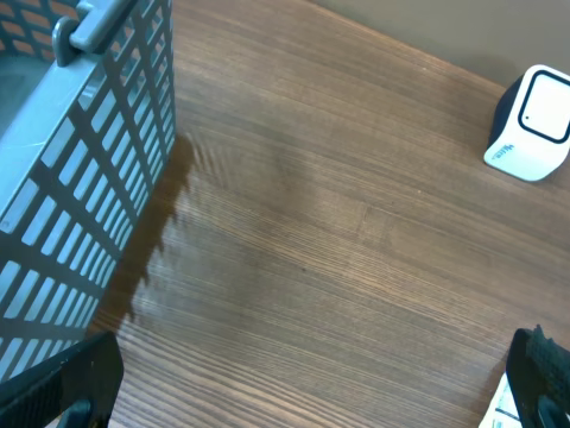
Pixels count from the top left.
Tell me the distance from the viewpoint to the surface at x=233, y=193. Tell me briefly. Its depth is about 45.5 cm.
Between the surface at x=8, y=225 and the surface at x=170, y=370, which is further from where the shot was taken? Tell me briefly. The surface at x=170, y=370 lies farther out.
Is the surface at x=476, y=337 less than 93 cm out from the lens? yep
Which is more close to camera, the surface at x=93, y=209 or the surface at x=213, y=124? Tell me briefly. That would be the surface at x=93, y=209.
